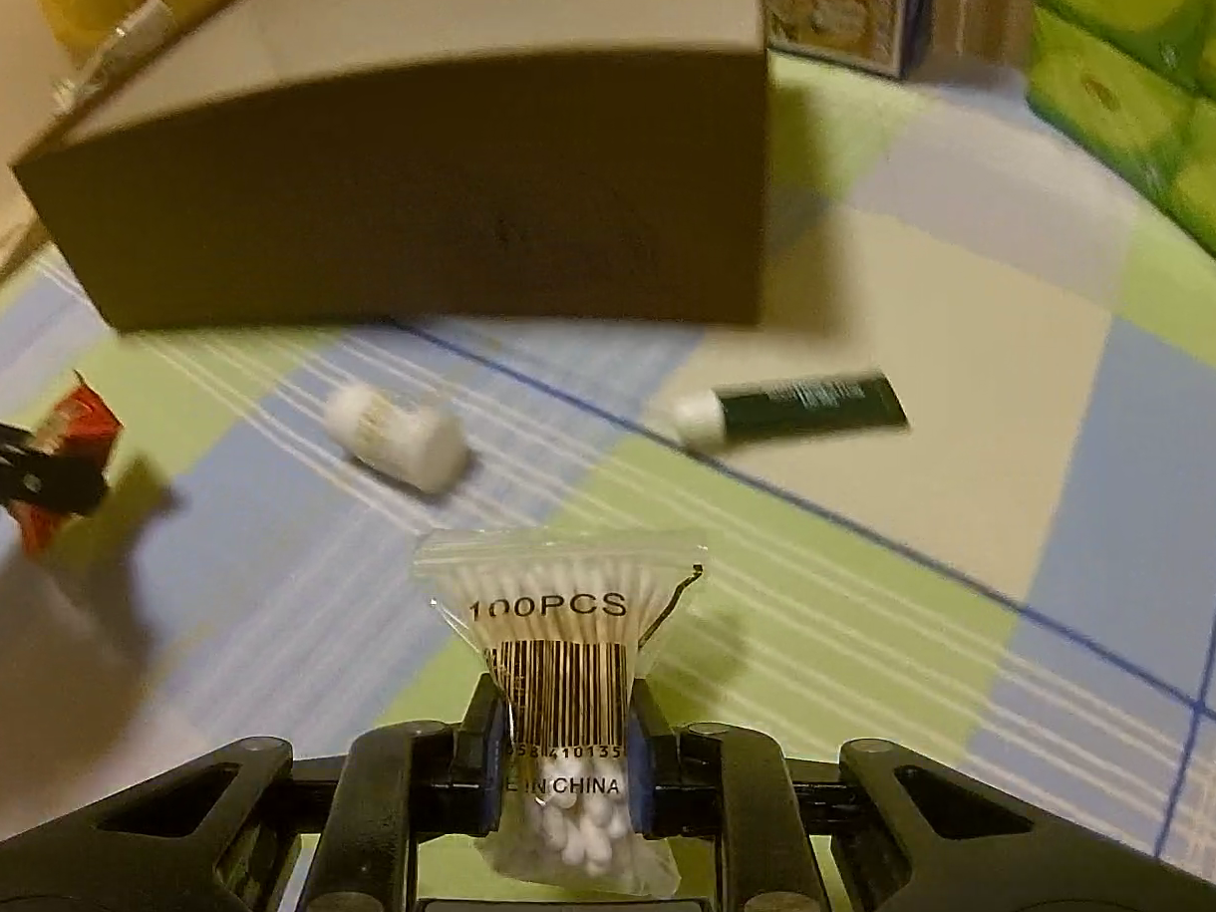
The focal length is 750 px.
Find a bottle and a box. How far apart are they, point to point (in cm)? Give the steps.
Bottle: pixel (394, 431), depth ≈ 24.0 cm
Box: pixel (416, 225), depth ≈ 26.3 cm
Offset across the image ≈ 8.2 cm
Depth offset = 26.3 - 24.0 = 2.3 cm
Straight-line distance = sqrt(offset across the image^2 + depth offset^2) = sqrt(8.2^2 + 2.3^2) = 8.5 cm
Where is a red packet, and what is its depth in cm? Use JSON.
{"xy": [75, 425], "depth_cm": 23.0}
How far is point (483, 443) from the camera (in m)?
0.266
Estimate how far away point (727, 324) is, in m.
0.279
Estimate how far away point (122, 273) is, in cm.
30.7
